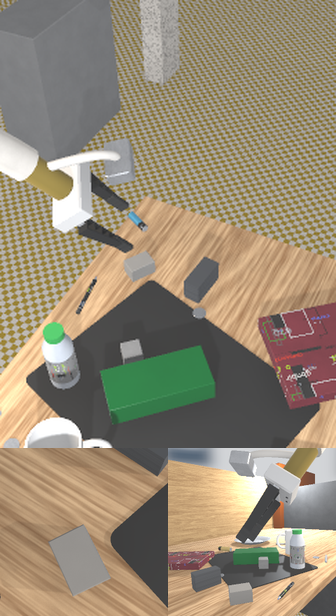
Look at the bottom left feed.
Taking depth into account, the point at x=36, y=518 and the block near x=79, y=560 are 2.6 inches apart.
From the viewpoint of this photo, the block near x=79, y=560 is 9.4 inches away.
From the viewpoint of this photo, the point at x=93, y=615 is 10.3 inches away.
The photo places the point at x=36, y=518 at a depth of 10.9 inches.
